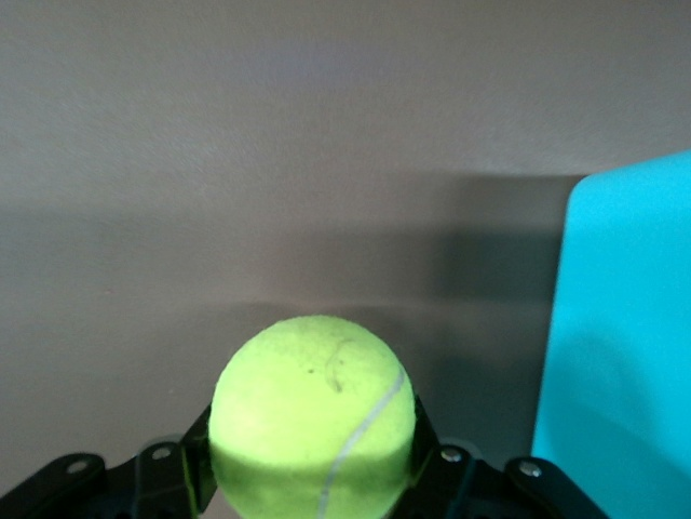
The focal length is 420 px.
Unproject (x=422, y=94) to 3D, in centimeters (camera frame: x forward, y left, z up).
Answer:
(16.4, -2.9, 6.5)

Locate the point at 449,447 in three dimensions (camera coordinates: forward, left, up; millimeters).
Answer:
(119, -29, -53)

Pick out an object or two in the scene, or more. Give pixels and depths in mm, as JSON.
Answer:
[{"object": "ball", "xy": [313, 417], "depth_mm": 109}]

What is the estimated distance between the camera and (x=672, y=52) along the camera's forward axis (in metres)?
0.166

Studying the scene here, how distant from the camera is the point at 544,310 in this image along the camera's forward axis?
17.8 centimetres

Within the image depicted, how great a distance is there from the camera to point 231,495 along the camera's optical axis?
11.4 centimetres

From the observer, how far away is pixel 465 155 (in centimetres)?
16.8

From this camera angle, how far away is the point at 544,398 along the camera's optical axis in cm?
17.9

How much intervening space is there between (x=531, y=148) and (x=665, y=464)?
0.116 meters

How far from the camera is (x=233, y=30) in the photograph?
0.157 meters

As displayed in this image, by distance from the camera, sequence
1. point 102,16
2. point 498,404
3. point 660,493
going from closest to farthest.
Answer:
1. point 660,493
2. point 102,16
3. point 498,404

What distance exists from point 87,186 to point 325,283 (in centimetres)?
10.0

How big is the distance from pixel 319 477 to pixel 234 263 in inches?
3.56

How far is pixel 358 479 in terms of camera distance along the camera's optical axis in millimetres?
110

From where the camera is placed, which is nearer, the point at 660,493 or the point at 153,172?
the point at 660,493

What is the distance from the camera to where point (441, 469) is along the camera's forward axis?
0.106m

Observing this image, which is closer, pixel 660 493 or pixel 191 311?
pixel 660 493

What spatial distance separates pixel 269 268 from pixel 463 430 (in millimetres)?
111
